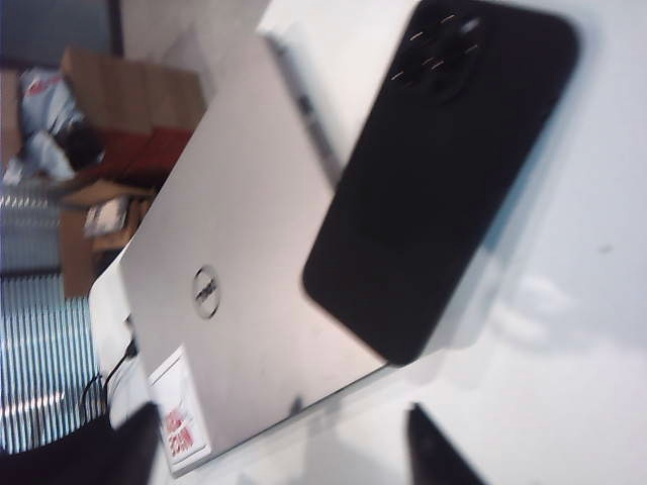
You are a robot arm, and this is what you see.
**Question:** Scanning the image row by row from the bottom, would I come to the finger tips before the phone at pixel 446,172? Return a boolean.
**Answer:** True

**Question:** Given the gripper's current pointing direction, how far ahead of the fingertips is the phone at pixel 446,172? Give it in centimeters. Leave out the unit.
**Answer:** 13.0

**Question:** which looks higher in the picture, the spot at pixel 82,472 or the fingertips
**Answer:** The fingertips

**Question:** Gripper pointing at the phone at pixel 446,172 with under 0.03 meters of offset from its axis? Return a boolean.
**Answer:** False

